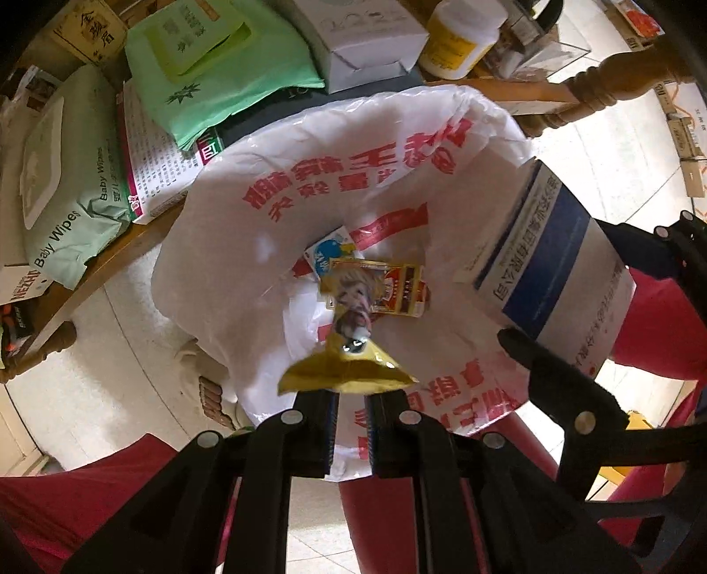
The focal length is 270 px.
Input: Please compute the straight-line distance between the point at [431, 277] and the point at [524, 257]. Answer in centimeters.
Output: 21.7 centimeters
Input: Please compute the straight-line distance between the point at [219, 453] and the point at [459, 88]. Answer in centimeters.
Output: 21.0 centimeters
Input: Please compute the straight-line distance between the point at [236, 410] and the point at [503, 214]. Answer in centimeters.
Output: 32.5 centimeters
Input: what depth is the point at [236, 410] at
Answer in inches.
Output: 11.2 inches
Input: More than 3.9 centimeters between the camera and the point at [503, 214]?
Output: yes
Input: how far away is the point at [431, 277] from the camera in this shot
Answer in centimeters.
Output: 29.1 centimeters
